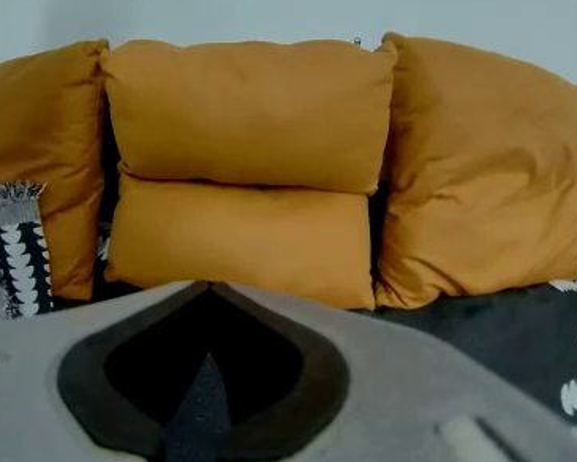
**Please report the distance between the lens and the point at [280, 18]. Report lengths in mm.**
The depth is 278 mm.

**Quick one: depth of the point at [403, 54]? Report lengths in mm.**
Around 255 mm.

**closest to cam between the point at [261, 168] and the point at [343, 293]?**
It looks like the point at [261, 168] is nearer.

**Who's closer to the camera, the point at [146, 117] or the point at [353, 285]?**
It's the point at [146, 117].

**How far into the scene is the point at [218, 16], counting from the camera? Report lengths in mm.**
260 mm, roughly.

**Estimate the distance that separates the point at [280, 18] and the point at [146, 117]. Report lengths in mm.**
Close to 267 mm.

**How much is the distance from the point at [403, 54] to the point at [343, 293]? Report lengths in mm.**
approx 306 mm

